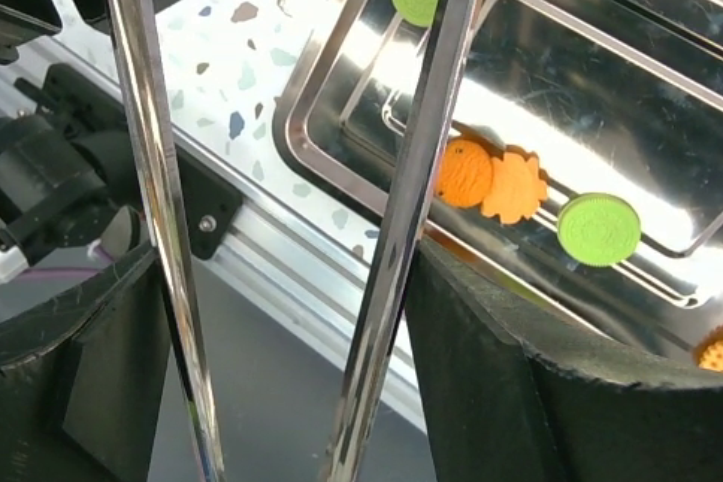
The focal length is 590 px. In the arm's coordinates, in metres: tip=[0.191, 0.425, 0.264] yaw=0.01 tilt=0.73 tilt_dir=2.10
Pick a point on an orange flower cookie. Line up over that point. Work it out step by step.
Orange flower cookie: at (517, 193)
Where the gripper would land: (456, 112)
Gap right in the image ≈ 0.041 m
Gap up in the image ≈ -0.044 m
Image right, in the arm's axes = (cos(yaw), sin(yaw)) = (cos(0.01), sin(0.01)) = (1.000, 0.010)
Image up, in the arm's axes = (-sin(yaw), cos(yaw)) = (-0.010, 1.000)
Move = gap right * image right + gap up * image up = 0.041 * (1.000, 0.010) + (-0.044) * (-0.010, 1.000) = (0.041, -0.044) m
New position = tip + move = (0.191, 0.425) + (0.041, -0.044) = (0.232, 0.381) m
Length of the move = sqrt(0.041^2 + (-0.044)^2) = 0.060 m
Lined up to begin with (within 0.02 m)? 0.060 >= 0.02, so no
